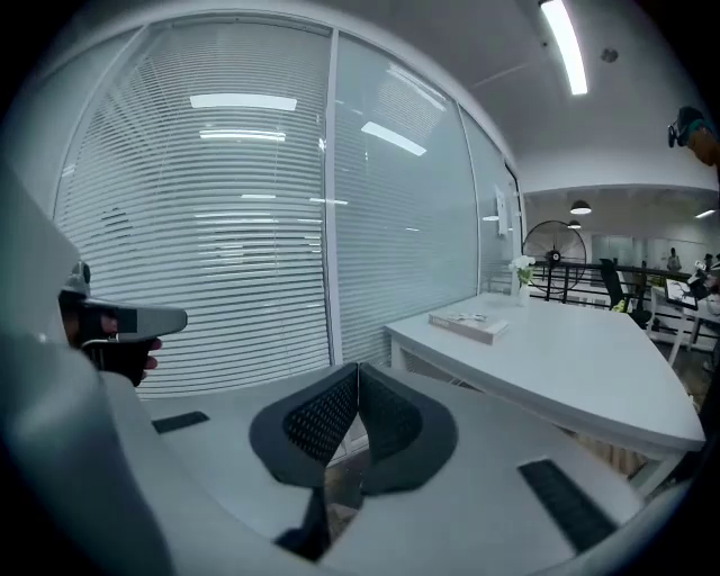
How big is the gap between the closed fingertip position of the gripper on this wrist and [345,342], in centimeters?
50.8

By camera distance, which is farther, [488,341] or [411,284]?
[411,284]

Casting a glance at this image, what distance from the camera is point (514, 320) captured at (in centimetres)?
55.7

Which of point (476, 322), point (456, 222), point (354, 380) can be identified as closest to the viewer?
point (354, 380)

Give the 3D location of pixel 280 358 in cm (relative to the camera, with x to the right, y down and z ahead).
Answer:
(-25.7, 23.6, 48.7)

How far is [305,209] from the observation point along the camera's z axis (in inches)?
19.21

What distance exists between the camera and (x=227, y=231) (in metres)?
0.385

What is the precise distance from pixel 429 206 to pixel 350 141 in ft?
1.501

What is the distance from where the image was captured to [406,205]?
674 mm

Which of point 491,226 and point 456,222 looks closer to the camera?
point 456,222

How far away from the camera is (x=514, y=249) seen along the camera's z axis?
1578 mm

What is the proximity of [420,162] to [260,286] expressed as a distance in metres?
0.867

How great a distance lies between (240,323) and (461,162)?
1460mm

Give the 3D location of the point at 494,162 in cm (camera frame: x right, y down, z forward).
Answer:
(136.1, -124.6, 125.4)

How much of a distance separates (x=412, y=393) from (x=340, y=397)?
3.9 cm

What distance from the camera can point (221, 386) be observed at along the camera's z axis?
1.276 feet

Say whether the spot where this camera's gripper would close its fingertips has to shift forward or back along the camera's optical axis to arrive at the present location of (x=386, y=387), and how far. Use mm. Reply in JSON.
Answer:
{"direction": "back", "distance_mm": 31}

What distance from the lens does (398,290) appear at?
69.0 centimetres

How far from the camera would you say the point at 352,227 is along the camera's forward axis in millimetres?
562

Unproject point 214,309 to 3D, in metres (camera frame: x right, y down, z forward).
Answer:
(-0.406, 0.072, 0.382)

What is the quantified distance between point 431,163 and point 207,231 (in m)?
0.997

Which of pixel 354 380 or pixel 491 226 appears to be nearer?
pixel 354 380

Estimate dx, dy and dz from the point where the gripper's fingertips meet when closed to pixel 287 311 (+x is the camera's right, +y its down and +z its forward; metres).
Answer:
(-0.218, 0.029, 0.384)

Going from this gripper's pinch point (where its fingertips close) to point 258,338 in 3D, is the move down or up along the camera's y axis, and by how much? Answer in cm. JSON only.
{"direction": "down", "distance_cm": 10.8}

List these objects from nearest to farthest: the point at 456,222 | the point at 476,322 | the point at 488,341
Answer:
1. the point at 488,341
2. the point at 476,322
3. the point at 456,222

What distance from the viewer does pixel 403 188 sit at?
65.9cm

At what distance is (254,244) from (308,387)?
0.476 m
